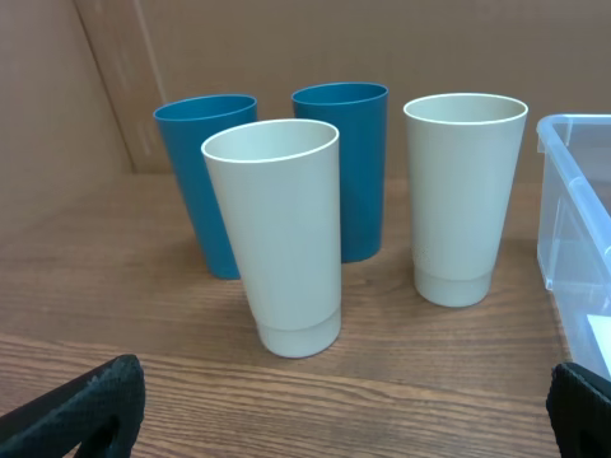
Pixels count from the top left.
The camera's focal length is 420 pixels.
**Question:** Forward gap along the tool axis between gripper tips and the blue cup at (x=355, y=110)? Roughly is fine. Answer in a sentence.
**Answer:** In the gripper's forward direction, the gap from the tips to the blue cup at (x=355, y=110) measures 11 inches.

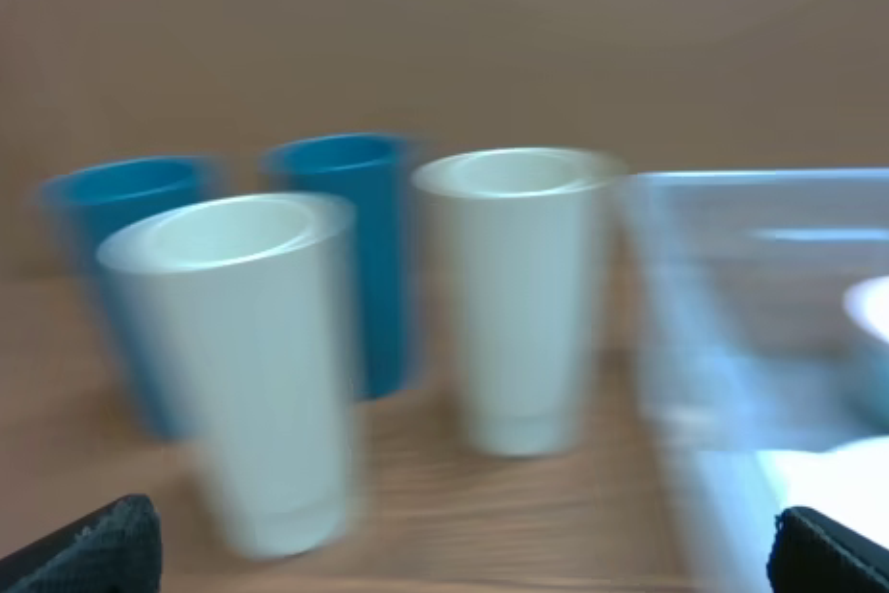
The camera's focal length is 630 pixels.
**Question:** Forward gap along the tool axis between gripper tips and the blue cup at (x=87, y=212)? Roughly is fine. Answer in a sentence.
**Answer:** In the gripper's forward direction, the gap from the tips to the blue cup at (x=87, y=212) measures 10 inches.

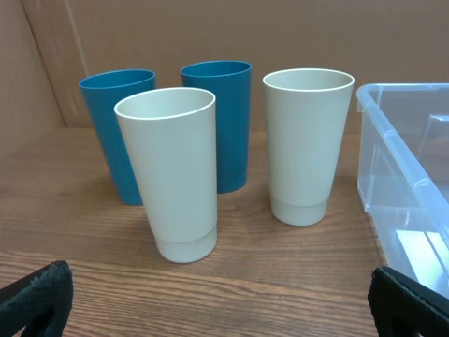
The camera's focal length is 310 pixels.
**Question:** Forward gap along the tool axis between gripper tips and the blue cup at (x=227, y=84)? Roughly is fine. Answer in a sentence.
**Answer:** In the gripper's forward direction, the gap from the tips to the blue cup at (x=227, y=84) measures 11 inches.

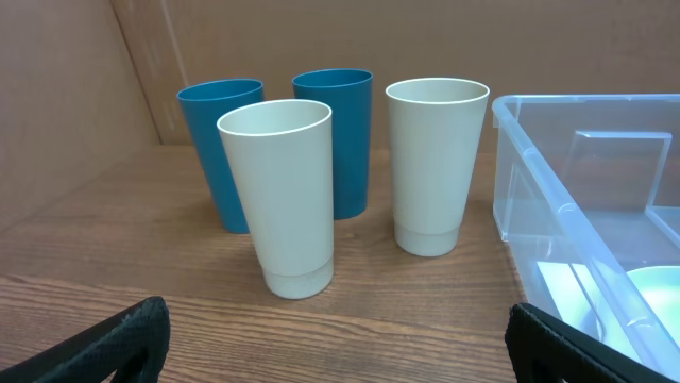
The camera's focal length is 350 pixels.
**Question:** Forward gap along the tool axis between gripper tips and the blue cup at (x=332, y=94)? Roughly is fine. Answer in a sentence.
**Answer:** In the gripper's forward direction, the gap from the tips to the blue cup at (x=332, y=94) measures 11 inches.

